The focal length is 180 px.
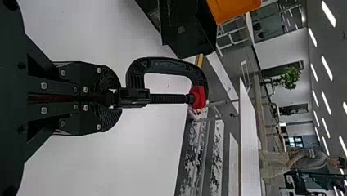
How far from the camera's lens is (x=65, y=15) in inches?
13.58

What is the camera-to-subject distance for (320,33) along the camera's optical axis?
6586 millimetres

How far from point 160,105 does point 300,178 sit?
973.2 cm

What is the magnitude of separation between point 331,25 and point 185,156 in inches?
263.41

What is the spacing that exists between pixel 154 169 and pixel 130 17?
1.419 ft

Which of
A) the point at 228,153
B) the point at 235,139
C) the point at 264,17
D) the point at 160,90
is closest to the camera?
the point at 160,90

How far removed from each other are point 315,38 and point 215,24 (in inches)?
345.02

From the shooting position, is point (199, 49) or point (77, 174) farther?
point (199, 49)

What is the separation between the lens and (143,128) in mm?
470

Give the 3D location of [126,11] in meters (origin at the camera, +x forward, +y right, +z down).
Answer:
(0.500, -0.141, -0.242)

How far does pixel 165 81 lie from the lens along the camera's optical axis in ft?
1.969

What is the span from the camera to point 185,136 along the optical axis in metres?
2.092

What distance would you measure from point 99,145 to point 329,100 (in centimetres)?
941.9

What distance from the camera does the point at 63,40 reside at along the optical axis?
333mm

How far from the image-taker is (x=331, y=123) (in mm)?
7513

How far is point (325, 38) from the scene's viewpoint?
247.51 inches

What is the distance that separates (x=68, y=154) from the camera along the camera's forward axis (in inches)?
11.95

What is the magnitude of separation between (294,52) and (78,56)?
31.132 feet

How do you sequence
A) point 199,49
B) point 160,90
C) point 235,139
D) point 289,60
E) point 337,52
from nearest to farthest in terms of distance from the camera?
point 160,90
point 199,49
point 235,139
point 337,52
point 289,60

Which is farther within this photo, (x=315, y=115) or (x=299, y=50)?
(x=315, y=115)

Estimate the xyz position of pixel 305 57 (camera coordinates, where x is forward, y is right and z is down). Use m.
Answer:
(7.937, 5.831, -1.794)

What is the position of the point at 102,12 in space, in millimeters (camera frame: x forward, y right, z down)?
(426, -178, -205)

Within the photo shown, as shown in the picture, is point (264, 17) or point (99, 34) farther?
point (264, 17)
